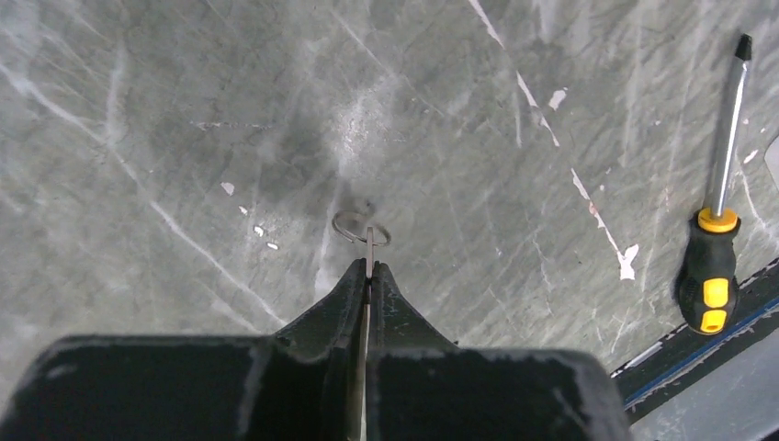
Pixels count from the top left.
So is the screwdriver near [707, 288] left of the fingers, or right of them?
Right

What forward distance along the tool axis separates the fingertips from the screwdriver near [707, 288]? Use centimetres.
4.1 cm

